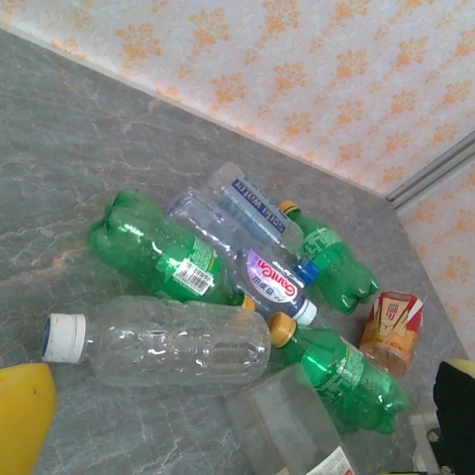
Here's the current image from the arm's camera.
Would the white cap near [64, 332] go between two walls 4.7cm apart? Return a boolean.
True

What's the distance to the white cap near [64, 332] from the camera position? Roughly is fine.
Maybe 24cm.

